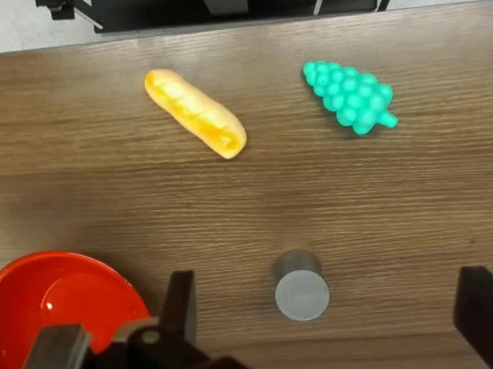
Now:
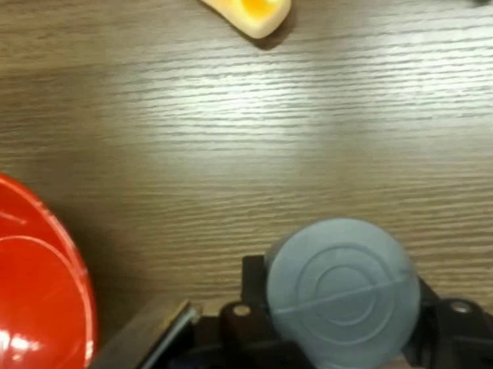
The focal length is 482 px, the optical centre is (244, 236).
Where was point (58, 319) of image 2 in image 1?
[115, 320]
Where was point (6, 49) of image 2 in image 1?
[57, 154]
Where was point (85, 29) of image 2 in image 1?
[113, 143]
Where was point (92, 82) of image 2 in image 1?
[122, 178]
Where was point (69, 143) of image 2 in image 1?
[110, 215]
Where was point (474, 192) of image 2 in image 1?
[348, 242]
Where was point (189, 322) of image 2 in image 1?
on the gripper
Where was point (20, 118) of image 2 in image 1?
[73, 199]
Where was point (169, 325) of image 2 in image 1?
on the gripper
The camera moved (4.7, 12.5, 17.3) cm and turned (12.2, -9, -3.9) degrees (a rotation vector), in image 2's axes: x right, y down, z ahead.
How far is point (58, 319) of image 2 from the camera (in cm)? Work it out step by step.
Match in image 1: (115, 320)
Lens distortion: small
With the camera's turn undone = (115, 320) rotated by (-12.2, 9, 3.9) degrees = (179, 420)
Disparity in x = 179 - 58 = 121 px
Pixels from centre = 179 - 244 = -65 px
Depth = (focal length * move right - pixels from centre * move ahead) / disparity = (482 * 4.7 - (-65) * 17.3) / 121 = (2265.4 - (-1124.5)) / 121 = 3389.9 / 121 = 28.0 cm
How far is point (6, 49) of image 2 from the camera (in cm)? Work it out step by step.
Match in image 1: (57, 154)
Lens distortion: small
With the camera's turn undone = (57, 154) rotated by (-12.2, 9, 3.9) degrees = (144, 250)
Disparity in y = 250 - 49 = 201 px
Pixels from centre = 250 - 236 = 14 px
Depth = (focal length * move down - pixels from centre * move ahead) / disparity = (482 * 12.5 - 14 * 17.3) / 201 = (6025 - 242.2) / 201 = 5782.8 / 201 = 28.8 cm
